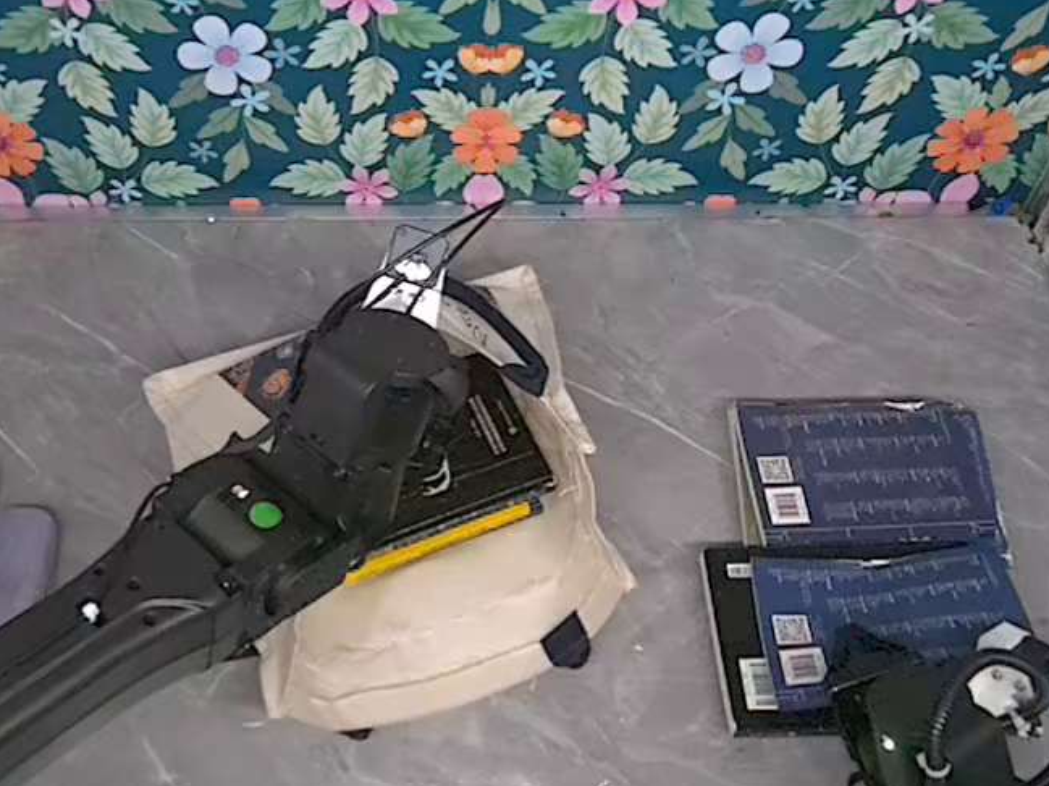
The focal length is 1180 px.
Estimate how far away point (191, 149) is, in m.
1.200
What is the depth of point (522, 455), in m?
0.983
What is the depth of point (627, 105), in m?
1.163
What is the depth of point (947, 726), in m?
0.643
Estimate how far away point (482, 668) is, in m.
0.908
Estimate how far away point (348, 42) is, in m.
1.109
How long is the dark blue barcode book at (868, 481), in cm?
21.9
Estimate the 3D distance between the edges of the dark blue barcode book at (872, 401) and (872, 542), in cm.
12.5
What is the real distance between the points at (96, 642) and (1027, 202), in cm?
112.3
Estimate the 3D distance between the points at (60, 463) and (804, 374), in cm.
68.2
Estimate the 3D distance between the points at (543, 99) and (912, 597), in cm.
56.4
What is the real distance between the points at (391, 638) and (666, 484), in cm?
27.9
